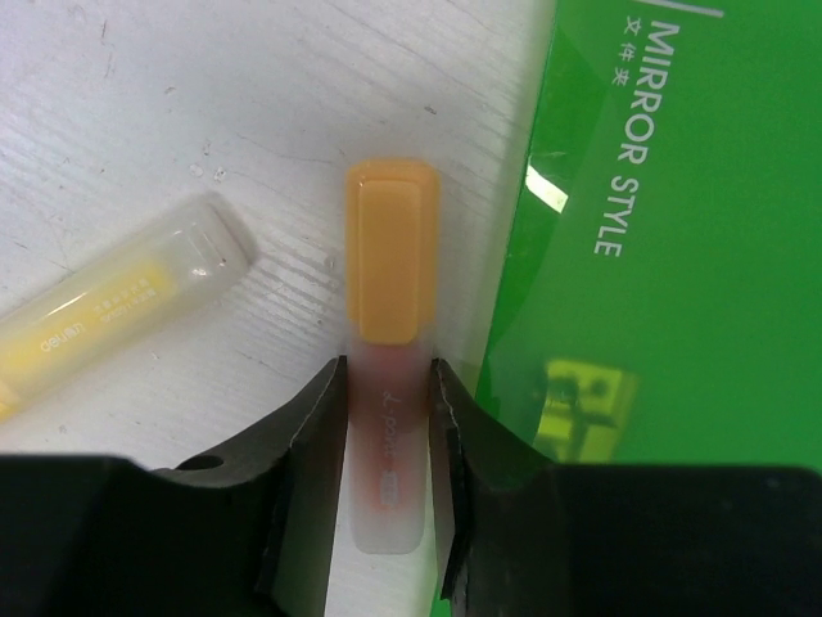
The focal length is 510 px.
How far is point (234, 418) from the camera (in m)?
0.156
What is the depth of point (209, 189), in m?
0.133
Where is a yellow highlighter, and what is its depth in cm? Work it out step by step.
Position in the image: (186, 257)
Opposite edges: (82, 269), (126, 339)
Span in the image = √((126 − 82)² + (339 − 269)²) = 83 px
Actual span ≈ 2.1 cm
Distance from the camera = focal length × actual span ÷ span in the image = 510 × 2.1 ÷ 83 = 12.9 cm
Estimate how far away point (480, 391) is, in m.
0.147
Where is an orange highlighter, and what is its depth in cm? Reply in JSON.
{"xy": [392, 221], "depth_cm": 11.9}
